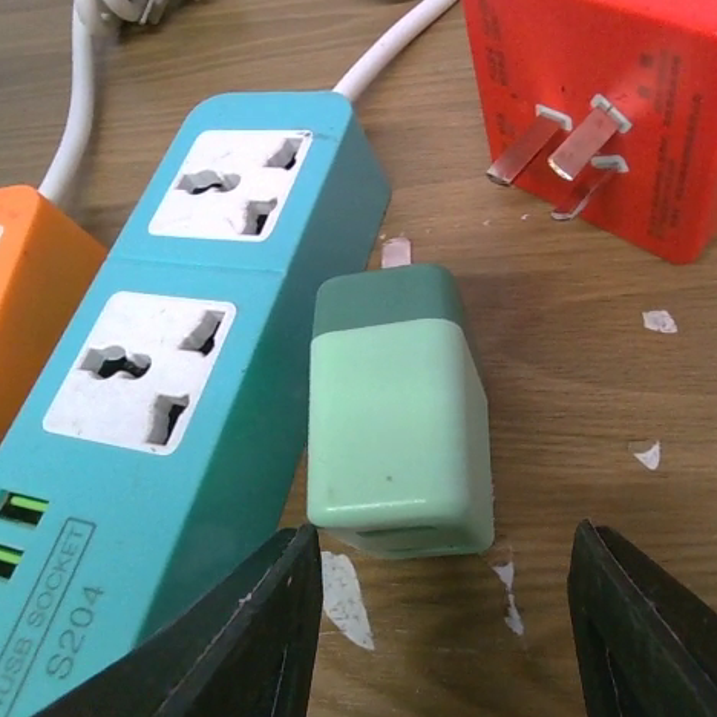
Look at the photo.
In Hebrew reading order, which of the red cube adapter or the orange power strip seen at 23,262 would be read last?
the orange power strip
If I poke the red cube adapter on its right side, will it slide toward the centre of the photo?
yes
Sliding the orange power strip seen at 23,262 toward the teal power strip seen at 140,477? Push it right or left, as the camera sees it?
right
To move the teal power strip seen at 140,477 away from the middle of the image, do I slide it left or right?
left
